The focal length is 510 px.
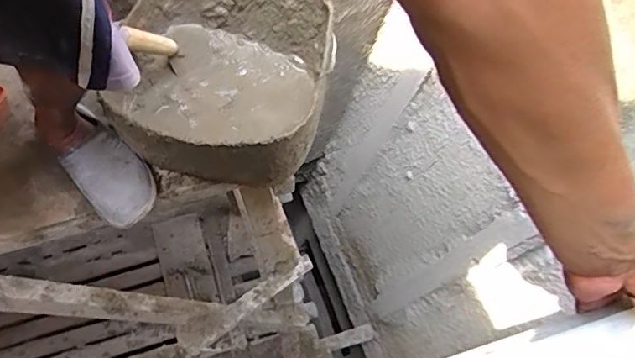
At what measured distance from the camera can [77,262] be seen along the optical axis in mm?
1993

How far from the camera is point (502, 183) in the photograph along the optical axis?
137.1 cm

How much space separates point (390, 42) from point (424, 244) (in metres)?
0.682

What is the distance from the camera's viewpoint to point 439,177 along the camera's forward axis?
5.313 ft

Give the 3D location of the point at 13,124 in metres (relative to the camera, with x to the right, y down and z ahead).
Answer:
(-0.512, -0.090, 0.801)

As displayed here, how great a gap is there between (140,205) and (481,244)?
3.499ft

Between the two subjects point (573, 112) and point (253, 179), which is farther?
point (253, 179)

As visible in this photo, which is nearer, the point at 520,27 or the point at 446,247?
the point at 520,27

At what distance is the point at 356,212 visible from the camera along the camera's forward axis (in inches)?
88.79

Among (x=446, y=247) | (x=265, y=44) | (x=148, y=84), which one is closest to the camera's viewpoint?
(x=148, y=84)

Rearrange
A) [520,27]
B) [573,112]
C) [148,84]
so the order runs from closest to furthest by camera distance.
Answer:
[520,27] < [573,112] < [148,84]

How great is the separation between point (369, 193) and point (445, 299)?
49.8 cm

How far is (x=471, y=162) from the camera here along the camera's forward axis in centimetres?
145.9

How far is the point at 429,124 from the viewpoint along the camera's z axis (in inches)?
62.53

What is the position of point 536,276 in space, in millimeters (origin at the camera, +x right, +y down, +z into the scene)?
(527, 231, 1370)

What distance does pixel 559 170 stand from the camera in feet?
1.112

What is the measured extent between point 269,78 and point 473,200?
82.6 centimetres

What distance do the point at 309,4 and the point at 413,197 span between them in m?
1.086

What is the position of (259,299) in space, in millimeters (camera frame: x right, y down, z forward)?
(-143, 287, 1251)

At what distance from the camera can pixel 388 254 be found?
207.7cm

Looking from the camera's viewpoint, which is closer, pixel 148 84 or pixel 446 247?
pixel 148 84

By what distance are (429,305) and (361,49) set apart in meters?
0.916

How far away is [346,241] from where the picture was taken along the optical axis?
2.452 m
